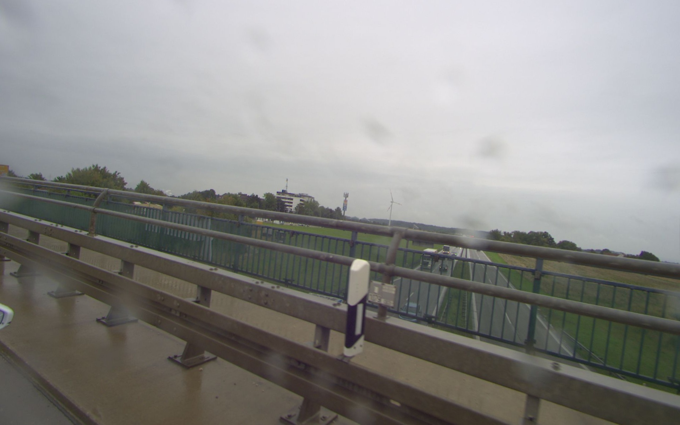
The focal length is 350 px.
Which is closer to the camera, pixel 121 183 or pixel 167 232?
pixel 167 232

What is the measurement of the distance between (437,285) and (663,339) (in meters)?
2.24

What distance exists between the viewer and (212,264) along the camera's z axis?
270 inches

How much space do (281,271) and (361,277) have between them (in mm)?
1558

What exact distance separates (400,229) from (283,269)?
12.8 feet

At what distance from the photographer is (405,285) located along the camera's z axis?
4781 mm

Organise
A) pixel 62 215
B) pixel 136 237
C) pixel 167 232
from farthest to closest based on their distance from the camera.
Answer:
pixel 62 215, pixel 136 237, pixel 167 232

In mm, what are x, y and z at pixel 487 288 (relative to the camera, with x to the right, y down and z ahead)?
(1772, 779, 4231)

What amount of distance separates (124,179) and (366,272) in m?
75.4

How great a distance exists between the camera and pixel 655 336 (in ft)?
11.3

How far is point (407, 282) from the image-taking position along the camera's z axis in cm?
477

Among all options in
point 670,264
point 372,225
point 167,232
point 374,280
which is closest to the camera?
point 670,264

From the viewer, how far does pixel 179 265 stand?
7172 millimetres

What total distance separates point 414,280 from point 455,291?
0.55 metres

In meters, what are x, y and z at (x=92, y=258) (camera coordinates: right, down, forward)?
(-4.89, 0.68, 6.89)

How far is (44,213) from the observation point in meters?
11.2

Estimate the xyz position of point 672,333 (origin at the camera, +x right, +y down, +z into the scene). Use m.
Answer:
(3.21, 1.04, 3.39)

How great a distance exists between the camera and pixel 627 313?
356 centimetres

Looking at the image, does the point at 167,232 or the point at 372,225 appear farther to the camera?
the point at 167,232

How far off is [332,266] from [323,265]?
155 mm

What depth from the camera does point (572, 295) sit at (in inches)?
2834

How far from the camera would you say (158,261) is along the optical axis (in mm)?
7658

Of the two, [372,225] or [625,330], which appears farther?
[625,330]
